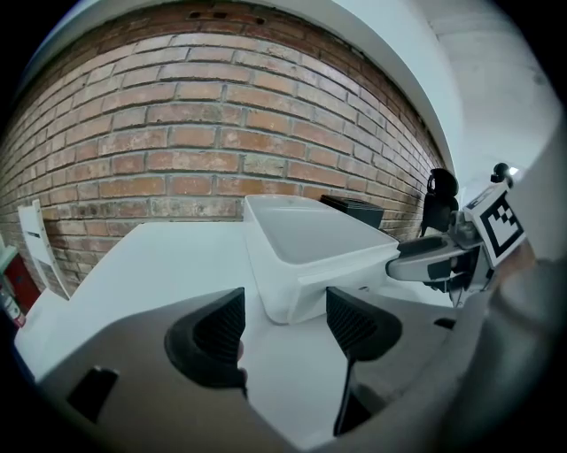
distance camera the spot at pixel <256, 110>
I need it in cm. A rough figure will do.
26 cm.

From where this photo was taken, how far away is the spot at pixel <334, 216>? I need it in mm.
241 mm.

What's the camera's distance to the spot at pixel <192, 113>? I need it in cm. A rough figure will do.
22 cm.

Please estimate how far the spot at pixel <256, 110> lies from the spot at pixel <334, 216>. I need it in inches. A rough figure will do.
12 in.

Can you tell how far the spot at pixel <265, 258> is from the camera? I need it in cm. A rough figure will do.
14 cm.

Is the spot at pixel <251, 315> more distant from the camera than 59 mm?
Yes.

